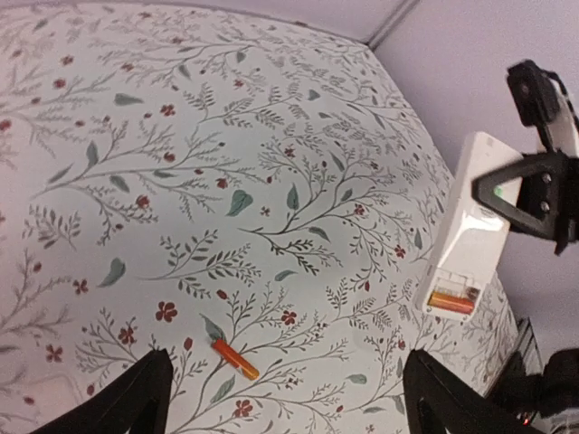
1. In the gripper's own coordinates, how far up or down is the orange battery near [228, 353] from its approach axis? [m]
The TCP, moving up or down in the gripper's own frame to center on the orange battery near [228, 353], needs to go 0.103 meters down.
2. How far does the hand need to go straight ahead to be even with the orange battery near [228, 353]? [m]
The orange battery near [228, 353] lies ahead of the gripper tips, along the gripper axis, by 0.090 meters.
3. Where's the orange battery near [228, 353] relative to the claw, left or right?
The side of the gripper that the orange battery near [228, 353] is on is the left.
